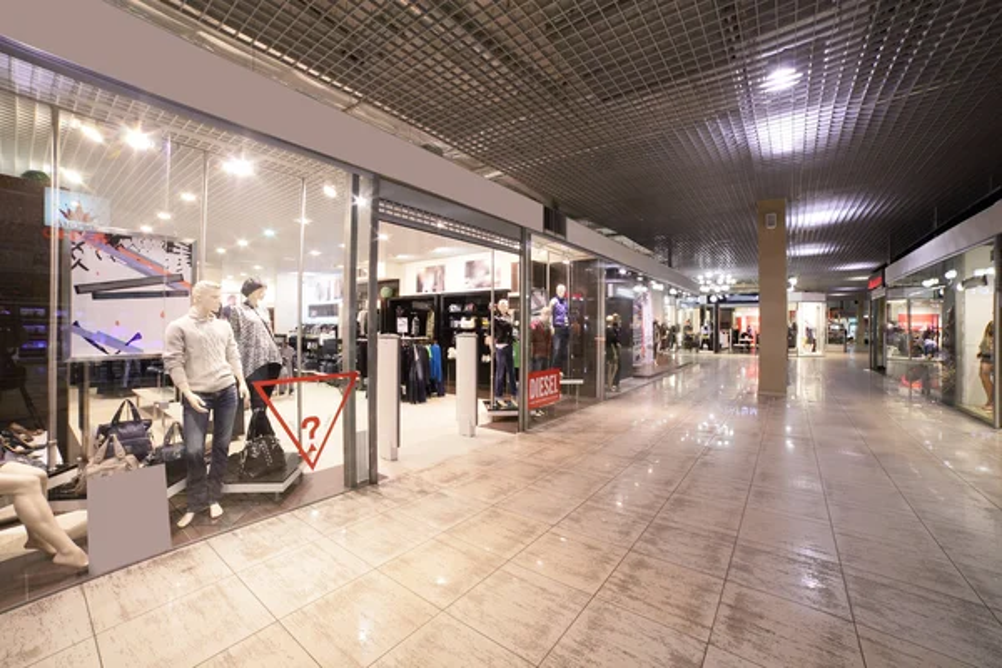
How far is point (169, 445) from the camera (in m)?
3.150
